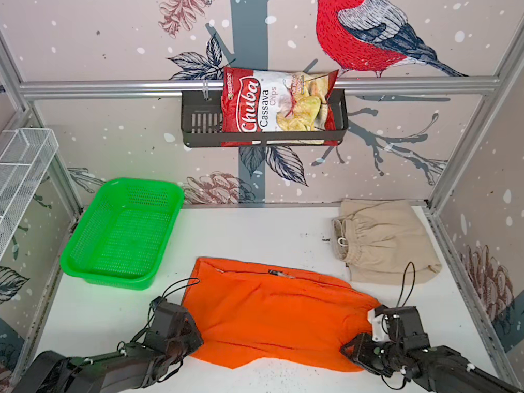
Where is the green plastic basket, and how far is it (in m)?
(123, 239), 1.150 m
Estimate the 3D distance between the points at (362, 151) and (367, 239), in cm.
27.1
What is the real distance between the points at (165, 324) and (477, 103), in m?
0.972
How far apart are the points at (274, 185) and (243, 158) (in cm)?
14.4
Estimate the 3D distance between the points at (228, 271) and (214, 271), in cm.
3.9
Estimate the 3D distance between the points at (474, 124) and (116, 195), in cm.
105.4
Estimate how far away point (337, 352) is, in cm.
90.1
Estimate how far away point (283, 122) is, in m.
0.894
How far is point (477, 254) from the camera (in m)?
1.063
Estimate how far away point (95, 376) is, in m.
0.471
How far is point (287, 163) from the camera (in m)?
1.169
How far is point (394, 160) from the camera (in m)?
1.156
